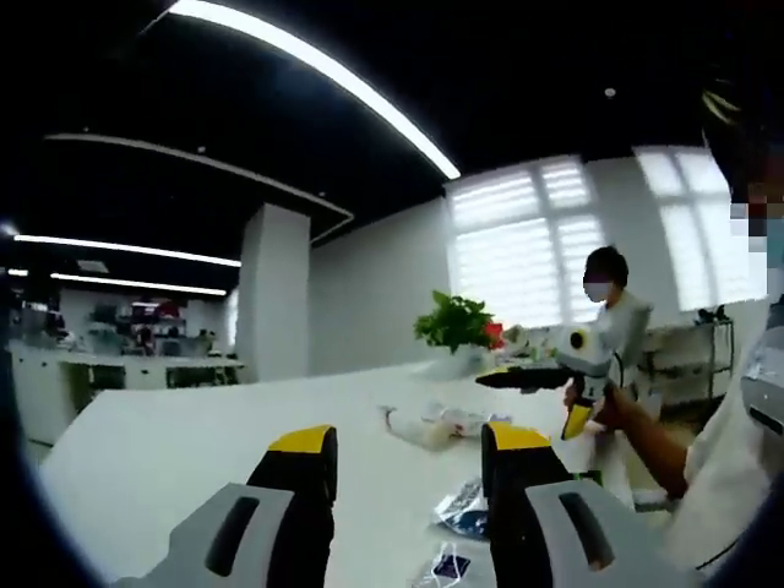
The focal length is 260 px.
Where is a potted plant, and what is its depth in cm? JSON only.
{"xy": [456, 327], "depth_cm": 108.2}
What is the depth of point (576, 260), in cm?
206.3
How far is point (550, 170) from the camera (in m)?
2.21
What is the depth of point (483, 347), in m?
1.13
